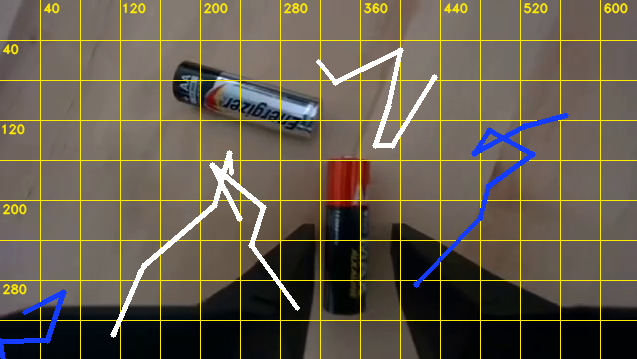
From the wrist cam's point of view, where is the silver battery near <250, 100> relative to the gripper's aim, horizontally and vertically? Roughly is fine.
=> left: 33 millimetres / up: 45 millimetres
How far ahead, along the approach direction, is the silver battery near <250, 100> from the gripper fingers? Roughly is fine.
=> 11 millimetres
